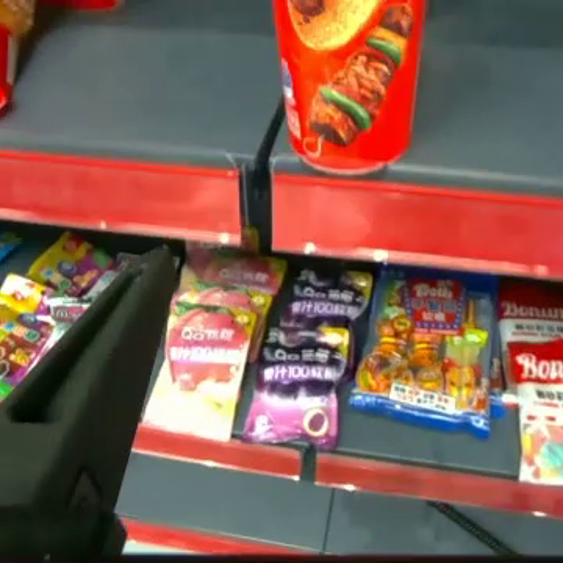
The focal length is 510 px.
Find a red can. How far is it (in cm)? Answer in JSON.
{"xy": [346, 78], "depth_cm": 22.2}
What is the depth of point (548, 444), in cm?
56.8
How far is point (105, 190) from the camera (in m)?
0.290
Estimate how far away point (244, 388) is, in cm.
62.7
